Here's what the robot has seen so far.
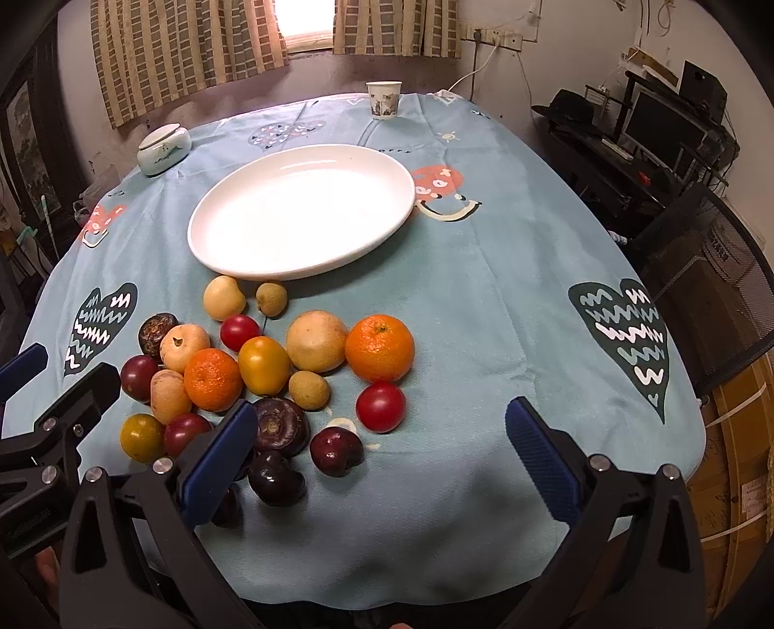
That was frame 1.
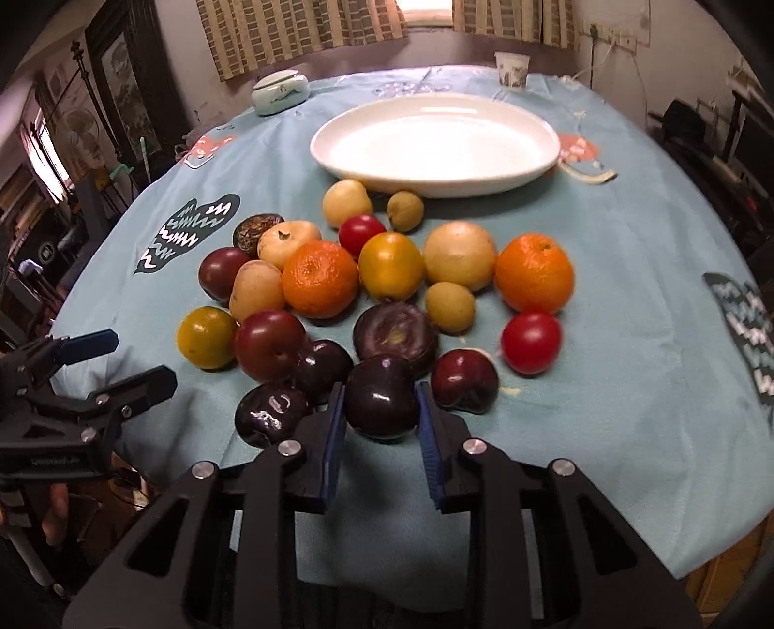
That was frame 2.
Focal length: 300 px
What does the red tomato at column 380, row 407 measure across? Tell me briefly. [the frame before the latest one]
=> 3.1 cm wide.
